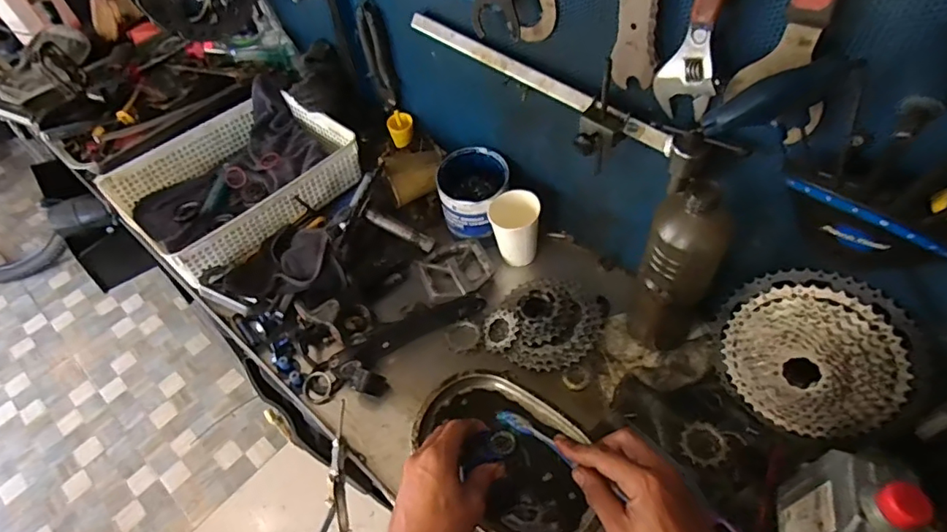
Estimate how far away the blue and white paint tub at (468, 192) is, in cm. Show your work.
Edge pixels: (472, 146), (472, 238)
Real size: about 13.6 cm
Apparent size = 238 - 146 = 92 px
Focal length: about 530 px
Depth = focal length * real size / apparent size = 530 * 13.6 / 92 = 78.3 cm
